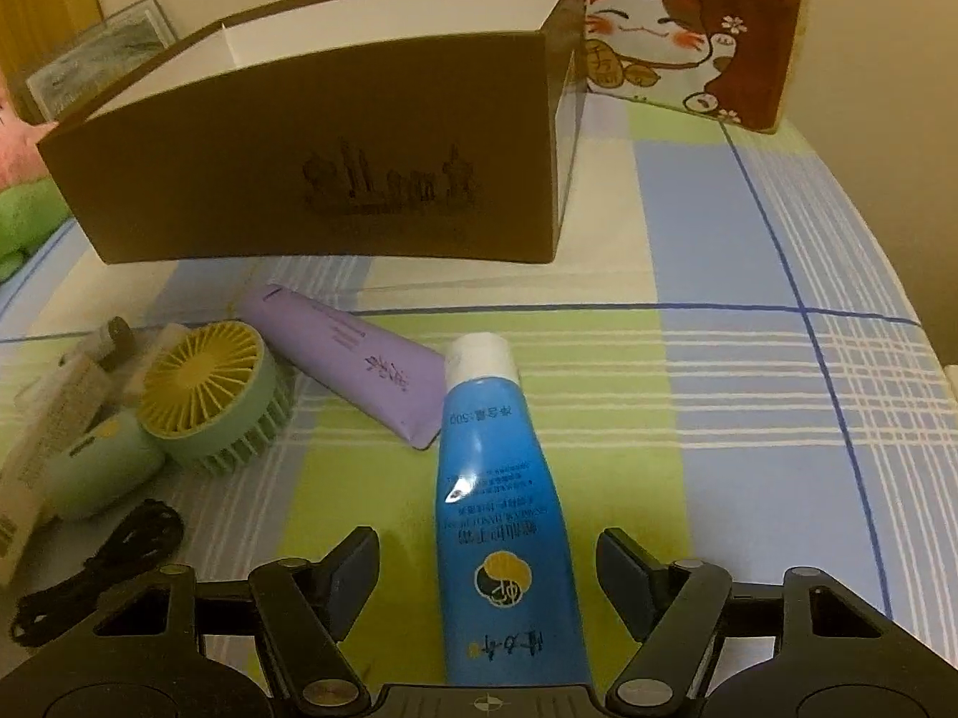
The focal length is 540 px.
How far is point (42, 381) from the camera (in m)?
0.237
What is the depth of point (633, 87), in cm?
36.5
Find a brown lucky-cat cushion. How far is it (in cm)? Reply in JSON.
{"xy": [693, 0], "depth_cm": 28.3}
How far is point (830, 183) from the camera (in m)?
0.294
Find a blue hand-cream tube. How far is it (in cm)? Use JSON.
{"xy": [510, 608], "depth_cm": 15.7}
